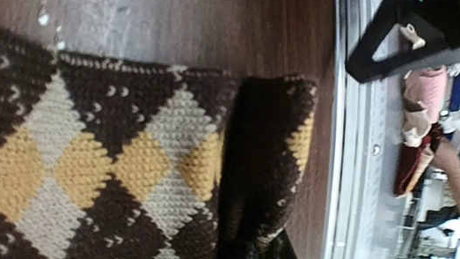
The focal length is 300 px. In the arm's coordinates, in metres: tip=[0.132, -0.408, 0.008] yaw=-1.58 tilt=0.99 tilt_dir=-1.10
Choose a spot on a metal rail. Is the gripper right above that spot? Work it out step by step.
Metal rail: at (348, 132)
Where the gripper would land: (243, 233)
Error right in the image ≈ 0.111 m
Error up in the image ≈ 0.021 m
Image right, in the arm's axes = (cos(yaw), sin(yaw)) = (cos(-1.58), sin(-1.58)) = (-0.009, -1.000)
Image up, in the arm's axes = (-sin(yaw), cos(yaw)) = (1.000, -0.009)
Move = error right × image right + error up × image up = 0.111 × (-0.009, -1.000) + 0.021 × (1.000, -0.009) = (0.020, -0.111) m
New position = tip + move = (0.132, -0.408) + (0.020, -0.111) = (0.152, -0.519) m
Distance to move = √(0.020² + (-0.111)²) = 0.113 m
Lined up (within 0.02 m)? 0.113 ≥ 0.02, so no
